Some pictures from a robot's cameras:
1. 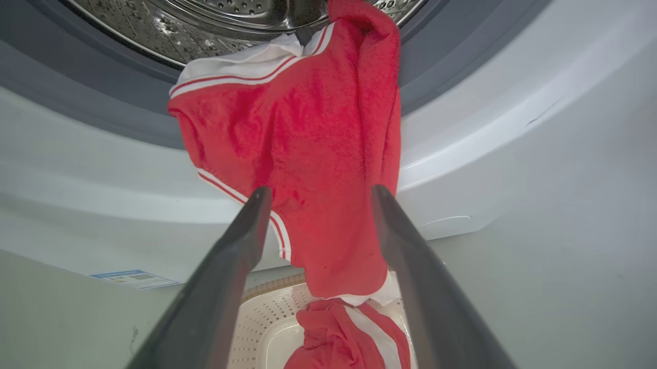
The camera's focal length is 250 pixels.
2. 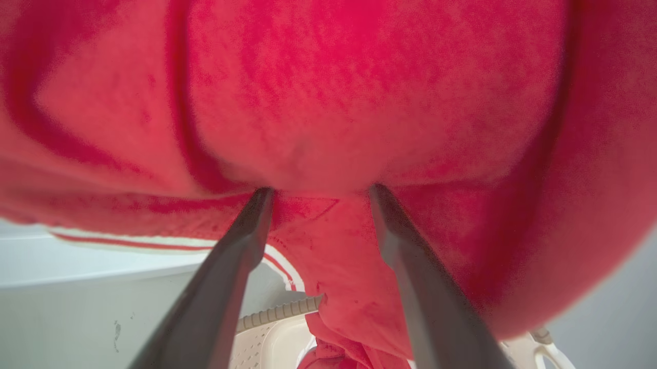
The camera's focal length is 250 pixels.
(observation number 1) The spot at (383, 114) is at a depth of 18 cm.
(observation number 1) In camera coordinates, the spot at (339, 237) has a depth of 23 cm.
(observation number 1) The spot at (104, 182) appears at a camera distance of 22 cm.
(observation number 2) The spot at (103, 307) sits 33 cm from the camera.
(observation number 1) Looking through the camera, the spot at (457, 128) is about 23 cm away.
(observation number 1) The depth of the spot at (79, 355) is 40 cm.
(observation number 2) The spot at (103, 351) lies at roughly 32 cm from the camera.
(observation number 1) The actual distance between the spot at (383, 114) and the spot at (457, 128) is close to 9 cm.
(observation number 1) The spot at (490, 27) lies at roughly 15 cm from the camera.
